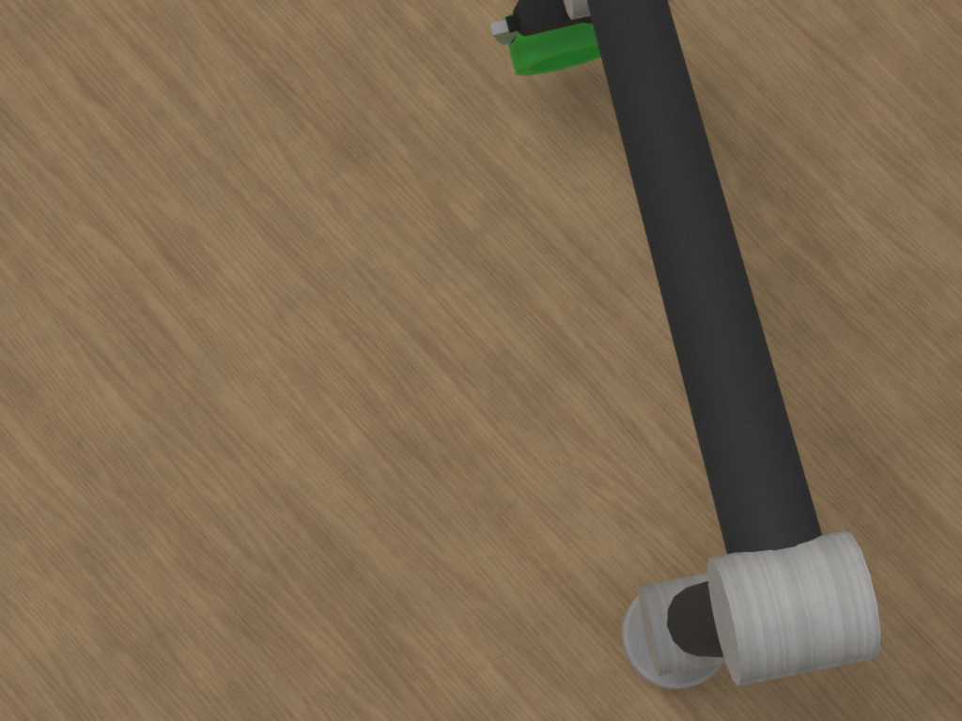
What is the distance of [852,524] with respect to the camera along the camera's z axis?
1.676m

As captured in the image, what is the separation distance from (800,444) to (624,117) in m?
0.567

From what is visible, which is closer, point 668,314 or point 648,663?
point 668,314

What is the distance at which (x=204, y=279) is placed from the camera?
1.732 m

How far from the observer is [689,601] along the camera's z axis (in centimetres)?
130.9

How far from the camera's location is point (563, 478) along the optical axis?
168.7cm

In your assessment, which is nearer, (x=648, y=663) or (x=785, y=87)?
(x=648, y=663)

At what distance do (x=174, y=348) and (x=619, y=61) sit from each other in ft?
2.124

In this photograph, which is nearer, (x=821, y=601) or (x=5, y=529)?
(x=821, y=601)

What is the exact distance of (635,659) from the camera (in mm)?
1615

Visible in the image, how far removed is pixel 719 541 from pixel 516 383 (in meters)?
0.247

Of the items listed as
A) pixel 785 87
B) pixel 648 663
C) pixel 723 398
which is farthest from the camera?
pixel 785 87

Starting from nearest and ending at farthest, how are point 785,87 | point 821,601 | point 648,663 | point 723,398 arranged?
1. point 821,601
2. point 723,398
3. point 648,663
4. point 785,87

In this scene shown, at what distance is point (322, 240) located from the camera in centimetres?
174.0

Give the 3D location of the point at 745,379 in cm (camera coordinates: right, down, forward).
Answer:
(16.4, 1.2, 108.7)

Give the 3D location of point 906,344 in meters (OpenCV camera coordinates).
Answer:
(0.415, -0.016, 1.714)

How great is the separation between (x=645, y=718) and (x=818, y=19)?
0.725m

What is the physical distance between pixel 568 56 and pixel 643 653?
556 millimetres

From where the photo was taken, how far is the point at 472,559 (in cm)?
167.1

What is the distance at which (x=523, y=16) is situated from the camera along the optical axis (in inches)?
56.98

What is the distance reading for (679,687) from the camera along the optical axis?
1612 millimetres

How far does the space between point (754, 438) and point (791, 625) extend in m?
0.124

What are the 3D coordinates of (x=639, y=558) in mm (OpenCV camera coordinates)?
(151, 188, 1670)
